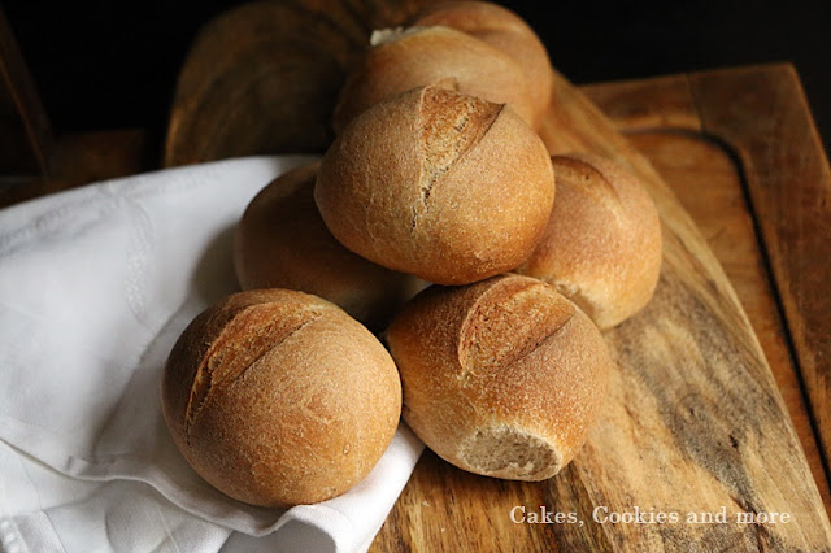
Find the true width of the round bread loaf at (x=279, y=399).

approx. 0.088m

